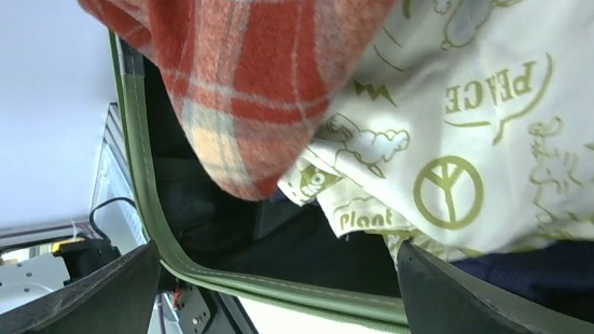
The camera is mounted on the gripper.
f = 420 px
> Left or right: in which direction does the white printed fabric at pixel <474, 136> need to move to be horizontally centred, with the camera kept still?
Left
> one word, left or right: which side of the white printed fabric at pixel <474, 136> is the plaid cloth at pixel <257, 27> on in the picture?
Left
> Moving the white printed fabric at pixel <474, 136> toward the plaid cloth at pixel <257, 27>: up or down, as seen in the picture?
Up
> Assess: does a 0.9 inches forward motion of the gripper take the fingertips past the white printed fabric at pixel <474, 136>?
No
